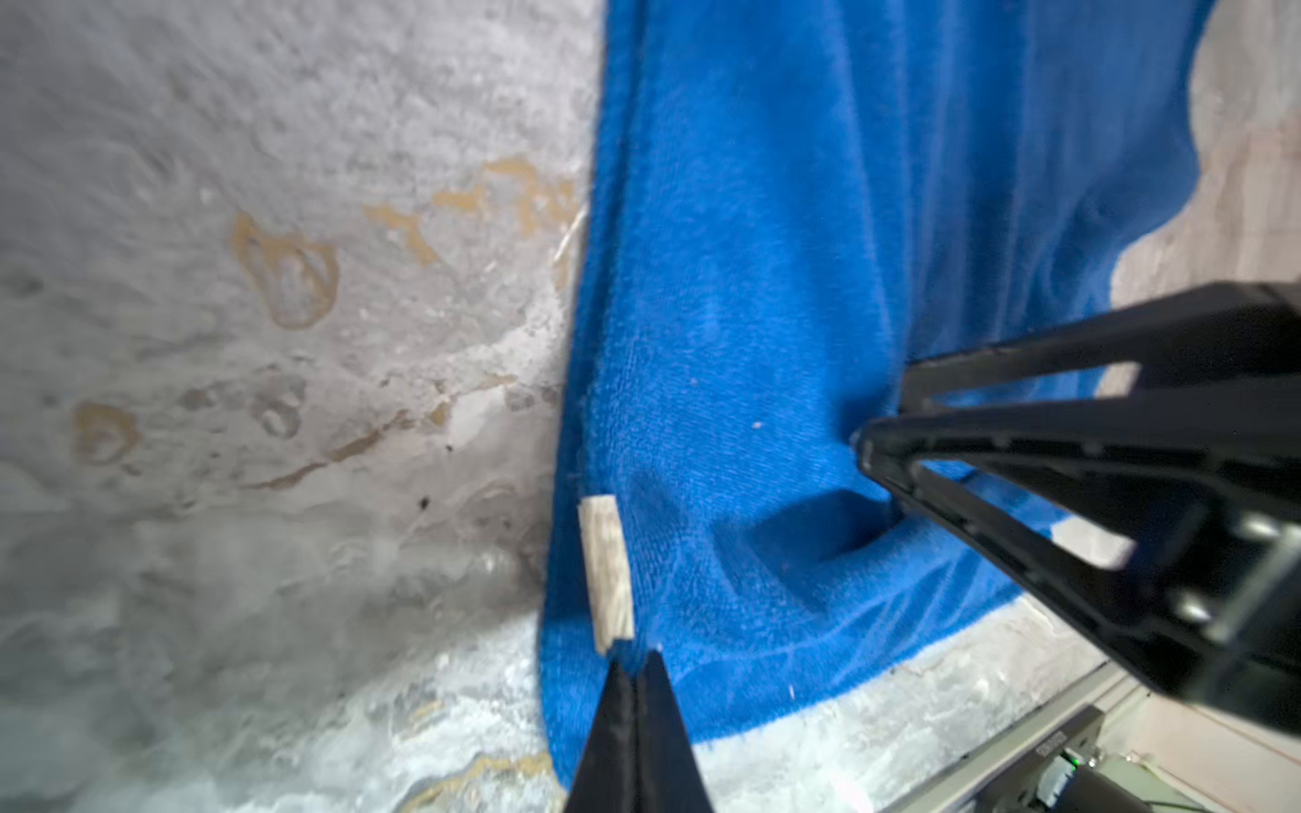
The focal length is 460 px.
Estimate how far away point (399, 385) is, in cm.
8.4
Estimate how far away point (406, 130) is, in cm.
7.6
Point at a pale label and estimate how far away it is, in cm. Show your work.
Pixel: (604, 570)
Edge pixels: (598, 495), (616, 641)
Size in pixels = sqrt((616 - 598)^2 + (641 - 495)^2) = 147 px
Actual size: about 2.6 cm
Distance = focal length * actual size / size in pixels = 460 * 2.6 / 147 = 8.1 cm
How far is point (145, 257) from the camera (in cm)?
6.5
